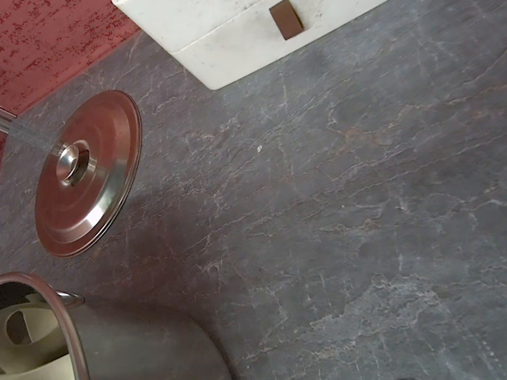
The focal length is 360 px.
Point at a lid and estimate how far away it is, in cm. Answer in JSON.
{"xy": [87, 178], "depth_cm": 55.2}
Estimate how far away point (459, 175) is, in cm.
27.2
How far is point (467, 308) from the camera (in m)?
0.246
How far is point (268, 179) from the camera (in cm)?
37.3
